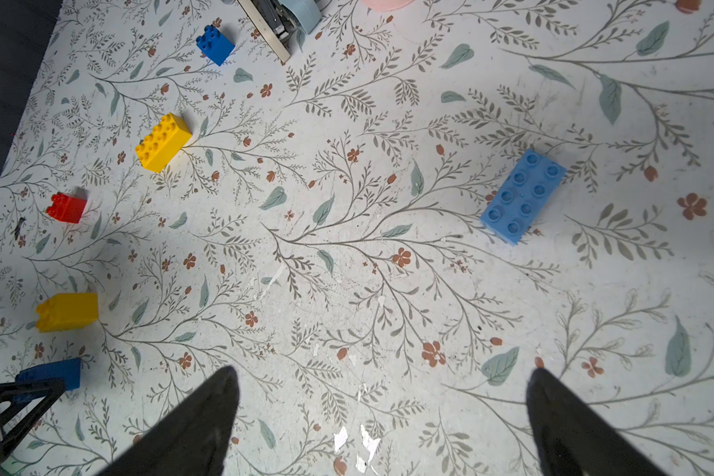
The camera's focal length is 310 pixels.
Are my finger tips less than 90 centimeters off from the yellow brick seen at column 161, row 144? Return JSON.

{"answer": true}

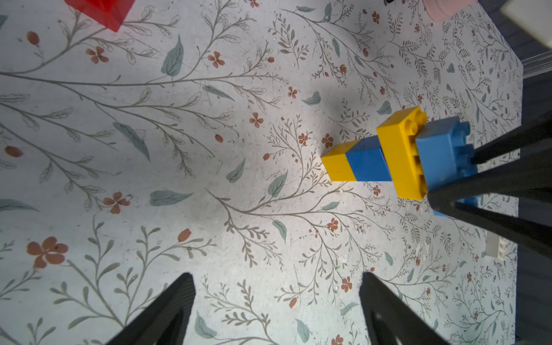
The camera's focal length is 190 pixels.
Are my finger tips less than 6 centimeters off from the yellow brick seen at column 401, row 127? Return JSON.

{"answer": false}

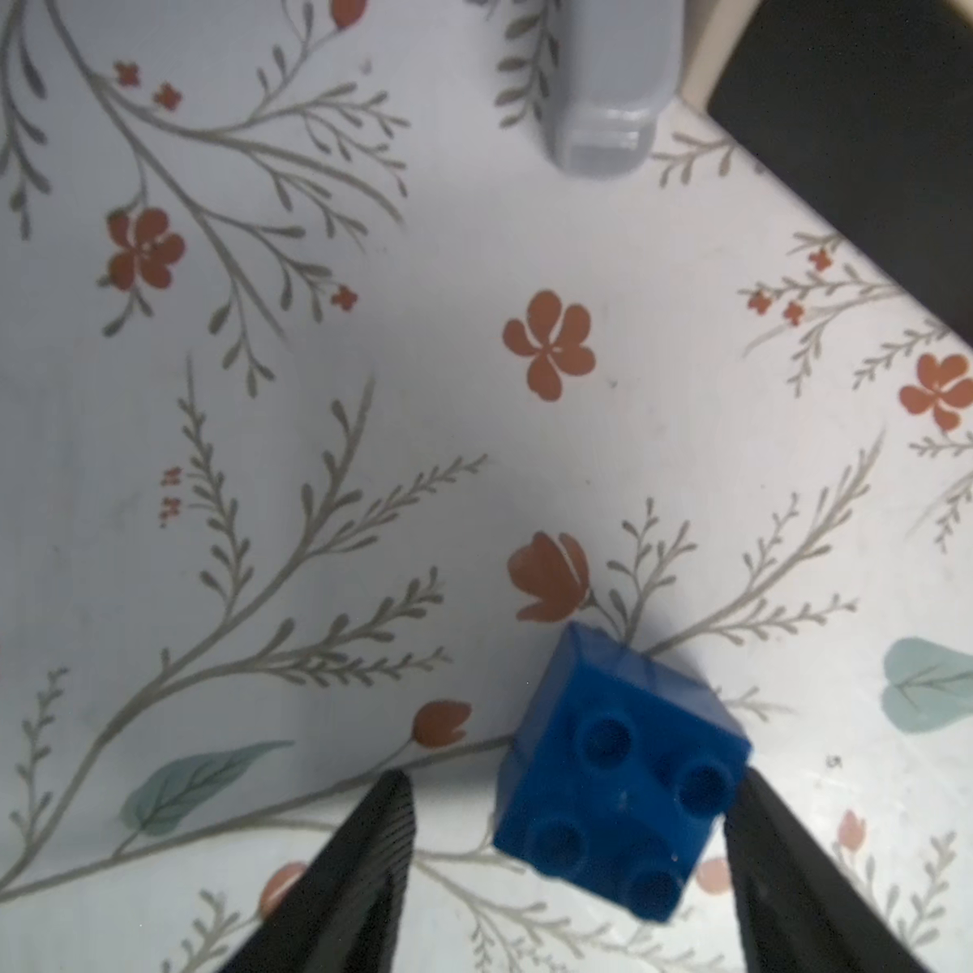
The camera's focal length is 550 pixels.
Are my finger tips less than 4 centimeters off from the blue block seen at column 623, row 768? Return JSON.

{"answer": true}

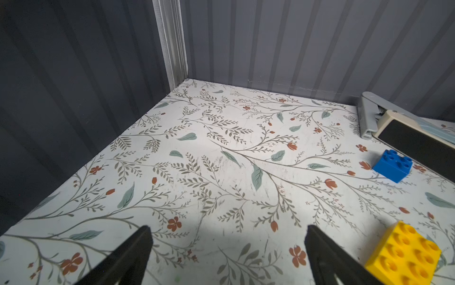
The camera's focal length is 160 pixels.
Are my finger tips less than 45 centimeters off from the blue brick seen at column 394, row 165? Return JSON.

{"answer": true}

